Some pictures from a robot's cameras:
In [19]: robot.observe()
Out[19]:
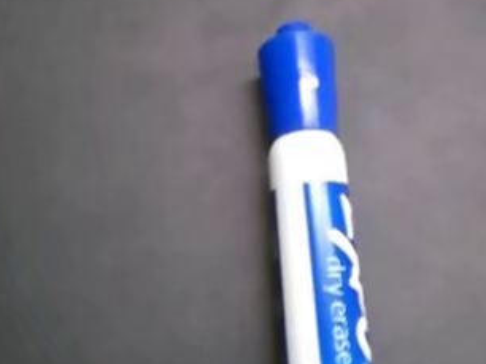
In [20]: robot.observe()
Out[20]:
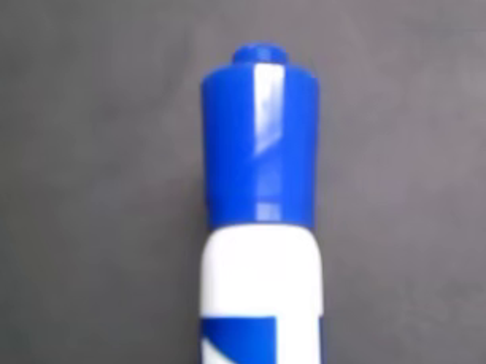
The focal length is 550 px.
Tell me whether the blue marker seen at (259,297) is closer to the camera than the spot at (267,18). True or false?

True

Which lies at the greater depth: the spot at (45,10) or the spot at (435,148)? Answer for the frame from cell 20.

Looks like the spot at (45,10).

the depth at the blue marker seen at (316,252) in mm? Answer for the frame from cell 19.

Estimated at 108 mm.

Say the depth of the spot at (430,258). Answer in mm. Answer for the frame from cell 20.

Estimated at 99 mm.

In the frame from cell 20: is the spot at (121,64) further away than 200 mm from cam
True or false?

False

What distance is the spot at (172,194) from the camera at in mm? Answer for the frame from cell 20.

Approximately 112 mm.

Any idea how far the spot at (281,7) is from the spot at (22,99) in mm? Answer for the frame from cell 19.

Somewhere around 69 mm.

